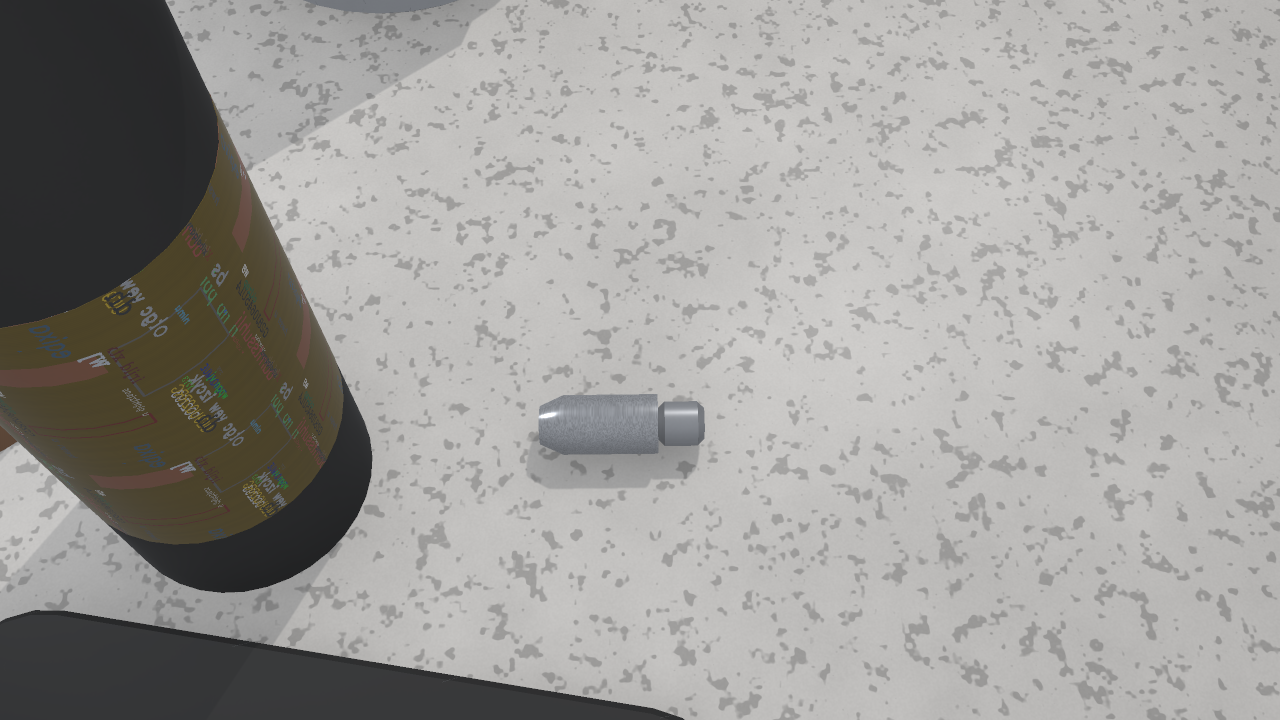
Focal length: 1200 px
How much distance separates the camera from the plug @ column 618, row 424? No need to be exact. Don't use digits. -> fourteen inches
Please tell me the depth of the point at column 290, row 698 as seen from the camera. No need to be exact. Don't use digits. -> thirteen inches
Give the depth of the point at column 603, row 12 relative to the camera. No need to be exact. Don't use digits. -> eighteen inches
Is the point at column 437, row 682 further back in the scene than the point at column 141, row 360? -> yes
